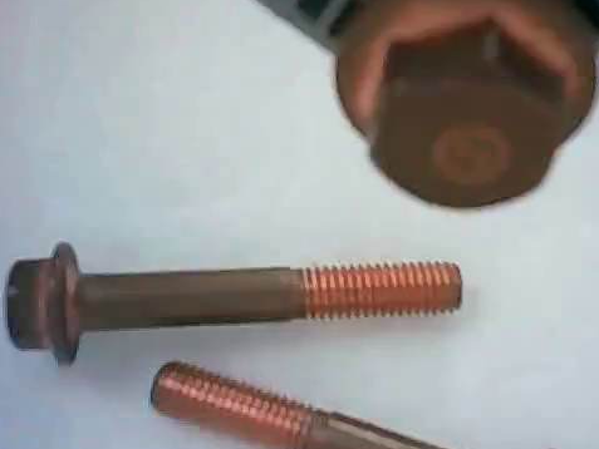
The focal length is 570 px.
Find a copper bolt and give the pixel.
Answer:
[467,98]

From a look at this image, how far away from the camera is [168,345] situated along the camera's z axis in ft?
0.881

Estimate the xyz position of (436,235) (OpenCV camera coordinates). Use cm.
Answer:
(5.8, 0.4, 23.7)

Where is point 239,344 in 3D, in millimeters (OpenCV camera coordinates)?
(-28, 55, 265)

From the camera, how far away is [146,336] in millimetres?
268

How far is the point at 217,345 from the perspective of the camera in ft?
0.874

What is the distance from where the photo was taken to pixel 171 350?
26.9 centimetres

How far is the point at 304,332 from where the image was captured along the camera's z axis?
0.851 feet

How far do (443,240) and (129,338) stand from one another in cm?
15.0

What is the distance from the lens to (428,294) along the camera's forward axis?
0.763 feet

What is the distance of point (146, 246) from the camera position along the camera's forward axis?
0.252 meters

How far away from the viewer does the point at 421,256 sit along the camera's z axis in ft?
0.792
